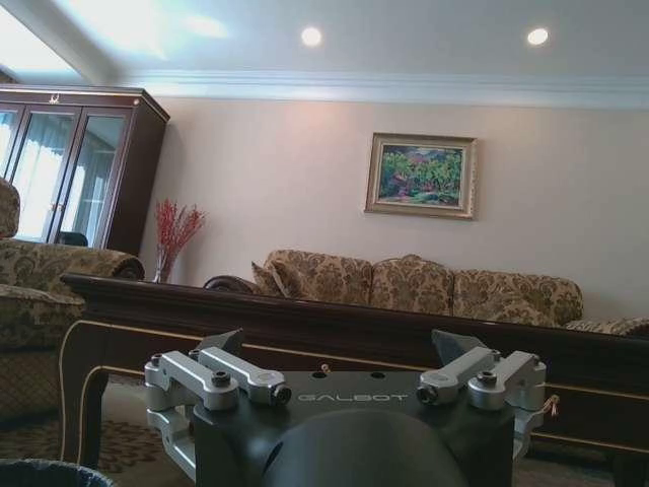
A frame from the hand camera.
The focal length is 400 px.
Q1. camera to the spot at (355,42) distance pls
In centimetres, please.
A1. That's 288.6 centimetres.

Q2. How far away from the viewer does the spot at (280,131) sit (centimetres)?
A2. Around 326.2 centimetres.

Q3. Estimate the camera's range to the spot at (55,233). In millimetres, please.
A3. Maybe 2917 millimetres.

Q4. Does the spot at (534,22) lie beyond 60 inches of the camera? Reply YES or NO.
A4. YES

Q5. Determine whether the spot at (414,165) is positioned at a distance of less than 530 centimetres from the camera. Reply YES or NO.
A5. YES

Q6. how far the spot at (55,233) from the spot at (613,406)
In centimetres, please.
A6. About 334.6 centimetres, straight-line.

